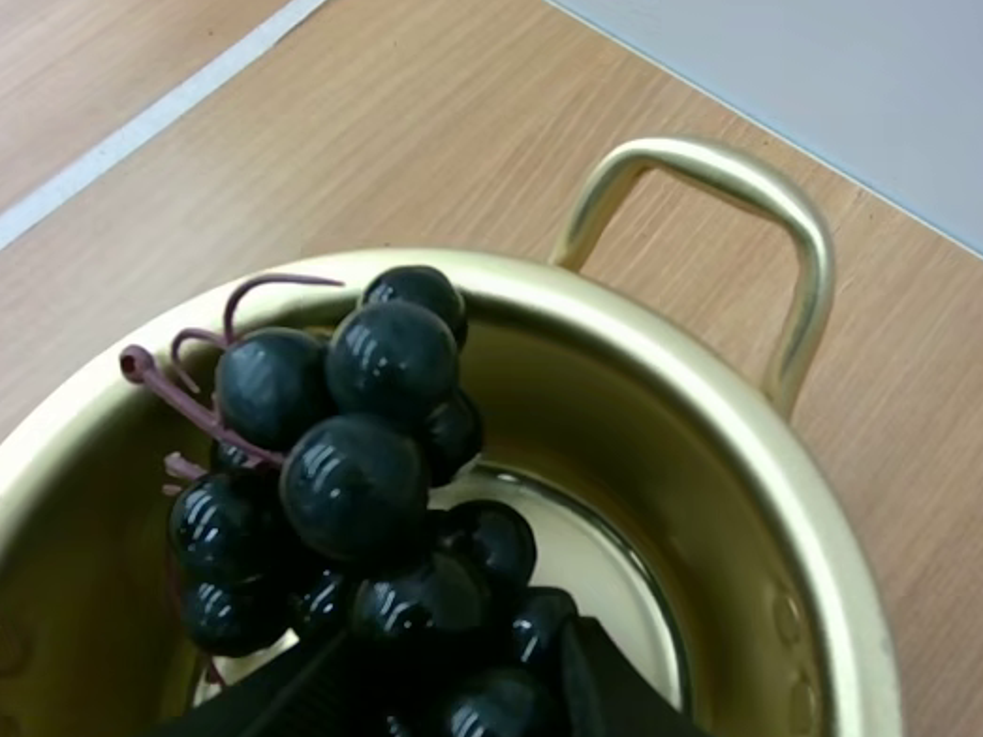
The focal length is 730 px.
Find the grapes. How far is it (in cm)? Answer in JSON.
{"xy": [354, 482], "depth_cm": 9.7}
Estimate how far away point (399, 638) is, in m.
0.101
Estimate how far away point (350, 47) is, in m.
0.263
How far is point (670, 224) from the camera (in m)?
0.230
